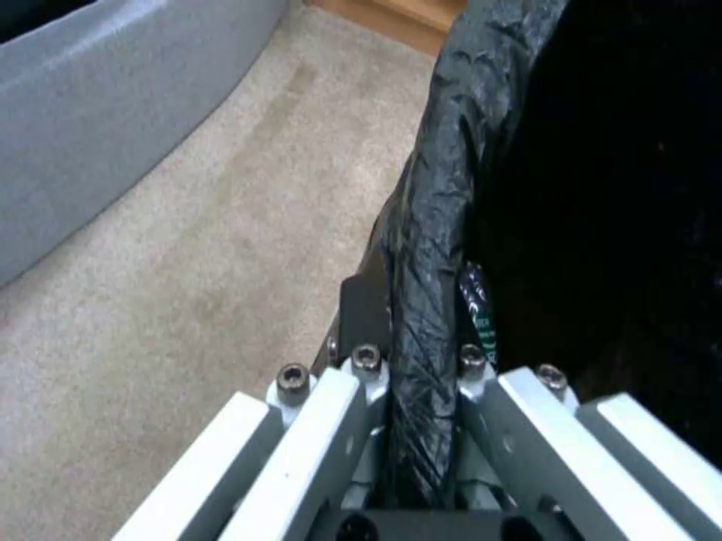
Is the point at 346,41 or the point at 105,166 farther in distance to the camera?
the point at 346,41

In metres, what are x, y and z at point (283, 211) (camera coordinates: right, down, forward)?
(-0.124, -0.070, 0.588)

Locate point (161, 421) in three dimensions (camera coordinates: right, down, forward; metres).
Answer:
(-0.228, 0.129, 0.414)

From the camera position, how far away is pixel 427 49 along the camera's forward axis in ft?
2.90

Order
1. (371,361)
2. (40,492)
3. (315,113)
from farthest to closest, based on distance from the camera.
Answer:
(315,113) > (40,492) > (371,361)

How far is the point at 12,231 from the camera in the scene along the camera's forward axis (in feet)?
1.42

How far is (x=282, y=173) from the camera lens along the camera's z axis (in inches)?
24.66

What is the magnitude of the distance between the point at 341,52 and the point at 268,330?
560mm

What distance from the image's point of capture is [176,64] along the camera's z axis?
553mm

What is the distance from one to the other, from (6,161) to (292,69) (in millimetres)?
501

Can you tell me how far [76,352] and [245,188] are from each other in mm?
282

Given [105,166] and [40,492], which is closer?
[40,492]

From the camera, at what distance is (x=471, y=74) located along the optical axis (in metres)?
0.11

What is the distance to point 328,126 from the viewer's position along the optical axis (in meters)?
0.70

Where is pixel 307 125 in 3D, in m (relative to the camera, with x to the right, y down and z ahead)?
(-0.101, -0.207, 0.696)

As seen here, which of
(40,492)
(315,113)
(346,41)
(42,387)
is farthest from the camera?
(346,41)

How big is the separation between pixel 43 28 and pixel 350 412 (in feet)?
1.75

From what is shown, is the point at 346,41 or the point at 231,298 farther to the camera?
the point at 346,41

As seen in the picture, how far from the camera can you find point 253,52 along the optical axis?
74.0 cm

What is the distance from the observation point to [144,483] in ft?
1.26

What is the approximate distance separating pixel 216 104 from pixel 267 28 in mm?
208

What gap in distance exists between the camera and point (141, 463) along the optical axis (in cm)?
39.2

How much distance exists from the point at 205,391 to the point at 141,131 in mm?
313
